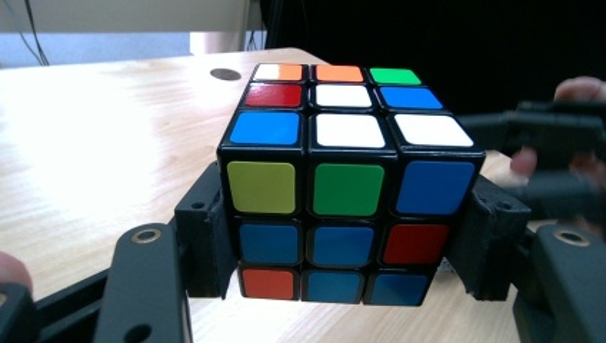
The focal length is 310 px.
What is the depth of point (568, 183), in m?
0.130
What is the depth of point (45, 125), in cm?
30.3
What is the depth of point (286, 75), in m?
0.102
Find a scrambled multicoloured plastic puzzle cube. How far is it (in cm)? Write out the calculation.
Pixel: (346, 180)
Opposite edges: (222, 178), (469, 190)
Size in pixels = √((469 − 222)² + (190 − 178)²) = 247 px
Actual size ≈ 5.9 cm
Depth = focal length × actual size ÷ size in pixels = 310 × 5.9 ÷ 247 = 7.4 cm
